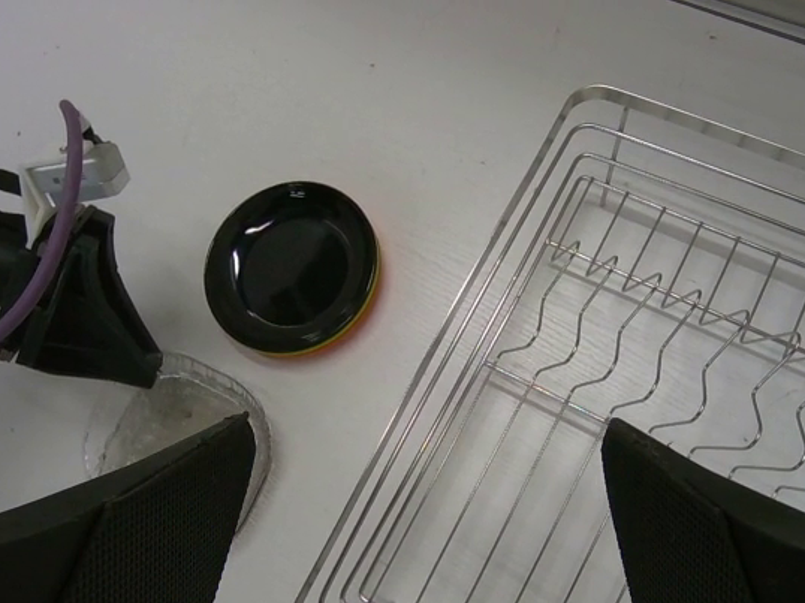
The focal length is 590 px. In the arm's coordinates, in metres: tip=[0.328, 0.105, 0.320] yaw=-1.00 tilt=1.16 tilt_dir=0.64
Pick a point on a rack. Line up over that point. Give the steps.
Rack: at (386, 449)
Spot straight below the gripper: (505, 493)
Offset right in the picture ≈ -0.093 m
Offset up in the picture ≈ 0.033 m
Picture right, in the arm's axes = (cos(yaw), sin(yaw)) = (cos(-1.00), sin(-1.00)) = (0.540, -0.841)
Picture up, in the arm's axes = (-sin(yaw), cos(yaw)) = (0.841, 0.540)
Move = offset right × picture right + offset up × picture up = -0.093 × (0.540, -0.841) + 0.033 × (0.841, 0.540) = (-0.022, 0.096) m
Target = tip + move = (0.328, 0.105) + (-0.022, 0.096) = (0.306, 0.201) m
Distance to move = √((-0.022)² + 0.096²) = 0.098 m
Lined up to begin with (within 0.02 m)? 0.098 ≥ 0.02, so no
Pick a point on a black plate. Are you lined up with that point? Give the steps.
Black plate: at (289, 267)
Spot straight below the gripper: (505, 493)
Offset right in the picture ≈ -0.177 m
Offset up in the picture ≈ 0.186 m
Picture right, in the arm's axes = (cos(yaw), sin(yaw)) = (cos(-1.00), sin(-1.00)) = (0.540, -0.841)
Picture up, in the arm's axes = (-sin(yaw), cos(yaw)) = (0.841, 0.540)
Move = offset right × picture right + offset up × picture up = -0.177 × (0.540, -0.841) + 0.186 × (0.841, 0.540) = (0.061, 0.249) m
Target = tip + move = (0.328, 0.105) + (0.061, 0.249) = (0.389, 0.354) m
Distance to move = √(0.061² + 0.249²) = 0.256 m
Lined up (within 0.02 m)? 0.256 ≥ 0.02, so no
